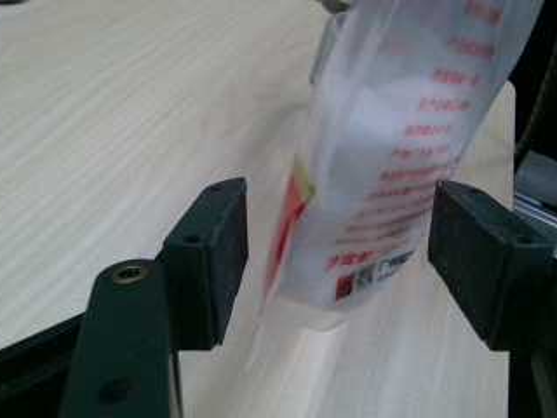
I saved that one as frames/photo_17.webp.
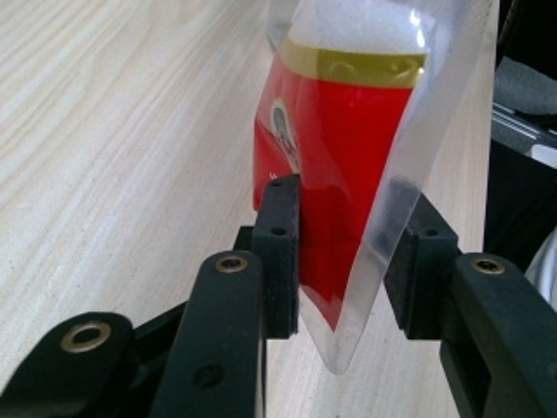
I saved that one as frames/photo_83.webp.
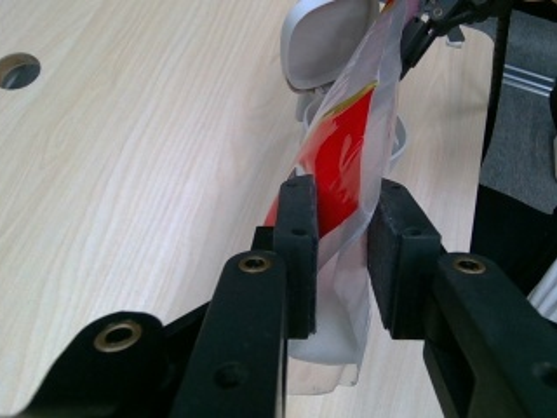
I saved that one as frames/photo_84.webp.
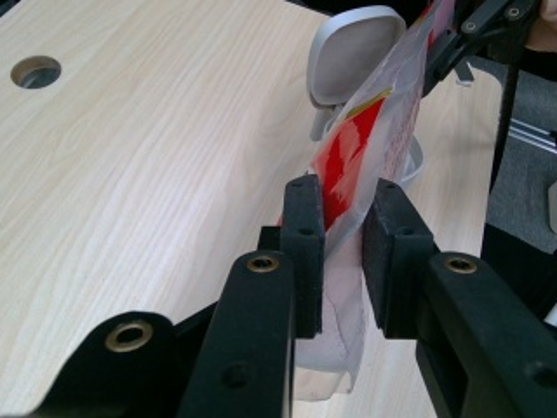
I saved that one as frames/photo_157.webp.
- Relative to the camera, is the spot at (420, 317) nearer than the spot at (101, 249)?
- Yes
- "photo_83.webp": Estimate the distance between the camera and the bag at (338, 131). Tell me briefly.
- Somewhere near 8.1 cm.
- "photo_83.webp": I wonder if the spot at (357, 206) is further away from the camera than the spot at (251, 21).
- No
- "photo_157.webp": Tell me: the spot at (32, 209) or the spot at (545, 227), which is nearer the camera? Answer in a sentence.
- The spot at (32, 209) is closer.
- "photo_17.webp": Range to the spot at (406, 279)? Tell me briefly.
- About 24.7 cm.
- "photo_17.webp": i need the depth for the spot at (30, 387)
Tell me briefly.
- Roughly 6.4 cm.
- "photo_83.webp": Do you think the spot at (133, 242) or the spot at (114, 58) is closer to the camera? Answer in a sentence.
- That would be the spot at (133, 242).
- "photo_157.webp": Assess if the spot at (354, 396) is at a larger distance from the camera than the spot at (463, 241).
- No
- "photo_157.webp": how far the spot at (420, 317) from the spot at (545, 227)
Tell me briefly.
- Around 126.5 cm.
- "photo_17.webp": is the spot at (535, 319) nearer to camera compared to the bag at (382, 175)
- Yes
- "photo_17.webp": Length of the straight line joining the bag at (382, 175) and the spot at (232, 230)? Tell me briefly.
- Close to 4.4 cm.
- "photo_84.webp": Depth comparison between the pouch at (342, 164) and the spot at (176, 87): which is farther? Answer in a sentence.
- The spot at (176, 87) is the farther one.
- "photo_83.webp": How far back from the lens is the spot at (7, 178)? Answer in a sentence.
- That's 19.9 cm.
